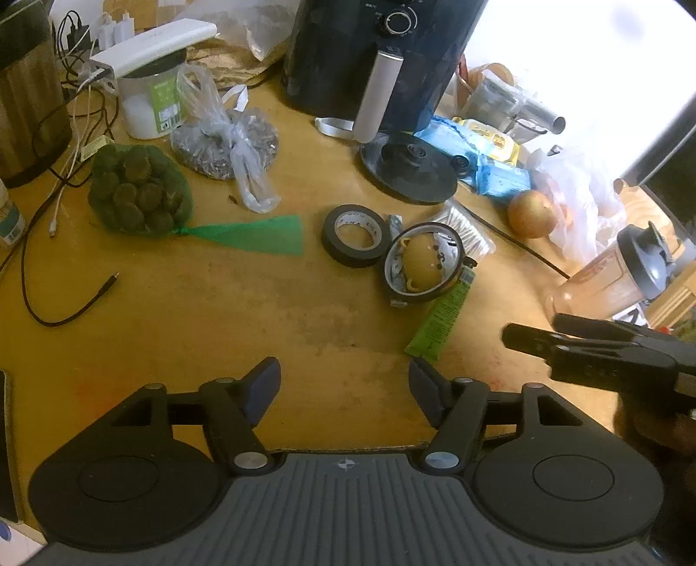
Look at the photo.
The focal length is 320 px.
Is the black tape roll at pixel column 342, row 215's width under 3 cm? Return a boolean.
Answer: False
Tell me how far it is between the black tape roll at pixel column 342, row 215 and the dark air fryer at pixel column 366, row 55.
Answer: The straight-line distance between the black tape roll at pixel column 342, row 215 and the dark air fryer at pixel column 366, row 55 is 21.0 cm.
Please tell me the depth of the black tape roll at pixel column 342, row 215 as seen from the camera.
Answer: The camera is separated from the black tape roll at pixel column 342, row 215 by 31.2 cm.
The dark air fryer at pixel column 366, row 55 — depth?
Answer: The range from the camera to the dark air fryer at pixel column 366, row 55 is 31.2 cm.
